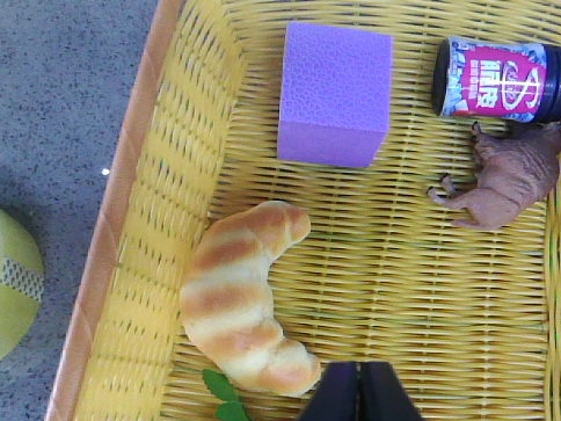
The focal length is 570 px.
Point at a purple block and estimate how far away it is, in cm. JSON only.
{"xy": [334, 107], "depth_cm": 31.3}
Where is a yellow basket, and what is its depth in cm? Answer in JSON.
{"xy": [525, 335], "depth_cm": 34.6}
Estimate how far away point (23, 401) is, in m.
0.320
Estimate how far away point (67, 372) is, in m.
0.256
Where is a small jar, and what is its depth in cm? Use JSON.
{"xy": [515, 81], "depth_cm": 34.9}
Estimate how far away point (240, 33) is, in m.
0.362
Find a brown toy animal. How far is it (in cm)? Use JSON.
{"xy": [517, 167], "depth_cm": 34.6}
